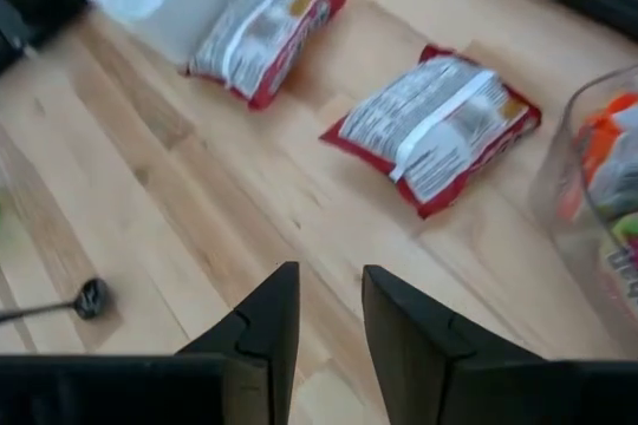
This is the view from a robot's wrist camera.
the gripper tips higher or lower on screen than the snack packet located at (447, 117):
lower
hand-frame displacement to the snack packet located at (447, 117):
10 cm to the right, 2 cm up, 19 cm forward
